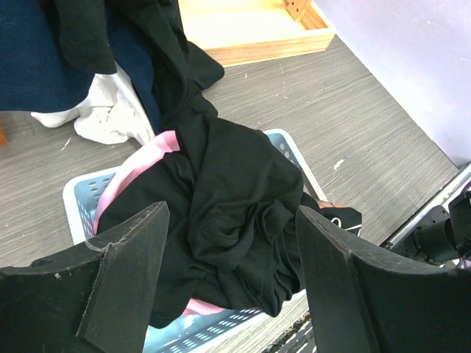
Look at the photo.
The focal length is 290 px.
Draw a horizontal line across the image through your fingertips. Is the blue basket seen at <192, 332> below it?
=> yes
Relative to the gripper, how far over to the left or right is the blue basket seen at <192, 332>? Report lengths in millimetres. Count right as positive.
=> -47
